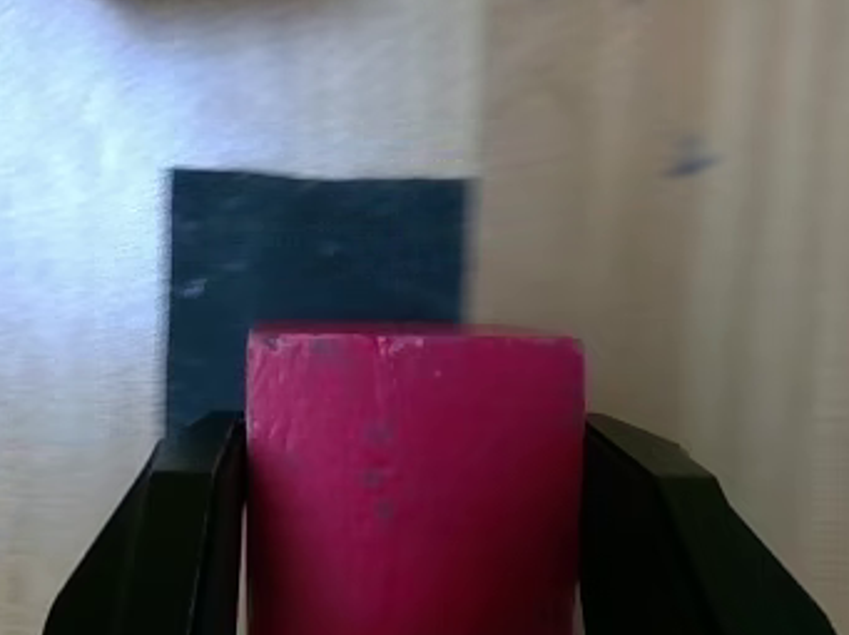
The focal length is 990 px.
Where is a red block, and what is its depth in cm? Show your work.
Position in the image: (414, 454)
Endpoints: (250, 496), (578, 496)
Size in pixels = 578 - 250 = 328 px
True size ≈ 4.1 cm
Depth = focal length * true size / size in pixels = 990 * 4.1 / 328 = 12.4 cm
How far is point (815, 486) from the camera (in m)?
0.164
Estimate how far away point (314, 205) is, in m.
0.160
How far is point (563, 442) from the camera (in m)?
0.122
